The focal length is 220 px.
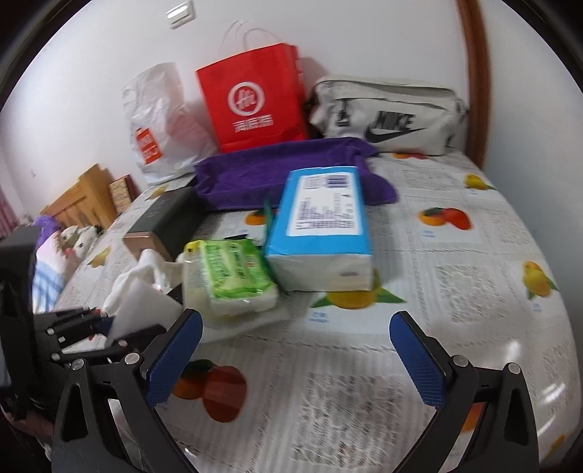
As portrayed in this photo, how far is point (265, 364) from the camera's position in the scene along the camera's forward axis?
171 millimetres

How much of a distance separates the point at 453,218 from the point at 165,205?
0.418 meters

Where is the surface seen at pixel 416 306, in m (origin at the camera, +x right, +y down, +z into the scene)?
(0.112, 0.055, 0.183)

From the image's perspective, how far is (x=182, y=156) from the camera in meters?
0.489

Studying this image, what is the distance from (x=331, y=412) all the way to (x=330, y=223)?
0.524 ft

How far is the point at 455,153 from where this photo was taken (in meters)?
0.426

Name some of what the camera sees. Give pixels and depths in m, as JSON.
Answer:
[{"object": "fruit-print tablecloth", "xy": [456, 291], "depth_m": 0.183}]

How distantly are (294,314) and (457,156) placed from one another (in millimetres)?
532

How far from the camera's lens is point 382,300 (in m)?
0.196

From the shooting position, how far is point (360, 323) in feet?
0.603

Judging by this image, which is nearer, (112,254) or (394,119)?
(112,254)

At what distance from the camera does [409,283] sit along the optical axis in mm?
203

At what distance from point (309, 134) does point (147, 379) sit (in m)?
0.559

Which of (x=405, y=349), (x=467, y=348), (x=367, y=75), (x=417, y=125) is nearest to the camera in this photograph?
(x=405, y=349)

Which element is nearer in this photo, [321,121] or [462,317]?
[462,317]

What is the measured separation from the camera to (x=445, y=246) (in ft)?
0.741

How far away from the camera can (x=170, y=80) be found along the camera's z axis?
1.206 ft

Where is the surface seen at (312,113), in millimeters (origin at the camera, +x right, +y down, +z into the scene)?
(38, -320, 467)
